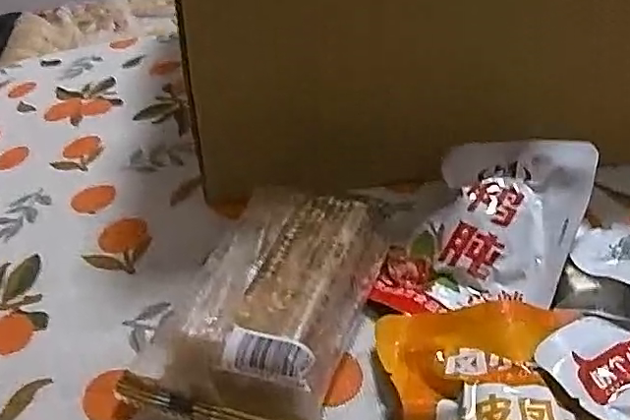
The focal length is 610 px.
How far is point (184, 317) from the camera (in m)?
0.162
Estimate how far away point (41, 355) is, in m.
0.173
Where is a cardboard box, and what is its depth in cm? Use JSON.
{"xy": [376, 8], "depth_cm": 18.5}
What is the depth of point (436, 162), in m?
0.243
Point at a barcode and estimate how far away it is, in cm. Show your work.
Position in the image: (256, 354)
Endpoints: (224, 347), (311, 366)
Size in pixels = √((311 − 224)² + (366 − 347)²) = 89 px
Real size ≈ 2.3 cm
Depth = focal length × real size / size in pixels = 610 × 2.3 / 89 = 15.8 cm
